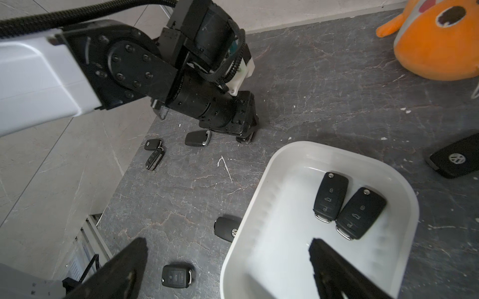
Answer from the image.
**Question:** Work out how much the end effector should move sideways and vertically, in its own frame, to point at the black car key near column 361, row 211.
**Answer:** right 17.2 cm, down 7.8 cm

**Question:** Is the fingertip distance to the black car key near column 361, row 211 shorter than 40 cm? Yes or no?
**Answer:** yes

